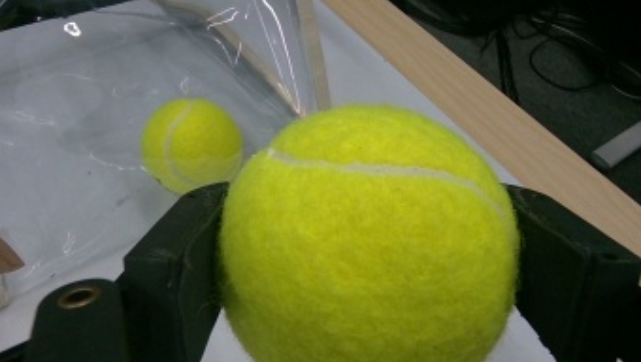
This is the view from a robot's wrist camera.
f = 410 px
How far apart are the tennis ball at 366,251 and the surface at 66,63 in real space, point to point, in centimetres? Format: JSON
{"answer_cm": 39.7}
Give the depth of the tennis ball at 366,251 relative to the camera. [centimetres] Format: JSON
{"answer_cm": 6.9}
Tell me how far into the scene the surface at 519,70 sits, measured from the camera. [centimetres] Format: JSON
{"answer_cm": 145.3}
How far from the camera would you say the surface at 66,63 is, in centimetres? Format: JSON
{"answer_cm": 36.8}
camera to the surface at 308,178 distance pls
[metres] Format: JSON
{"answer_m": 0.075}
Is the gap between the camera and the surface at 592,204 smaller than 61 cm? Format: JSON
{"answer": true}
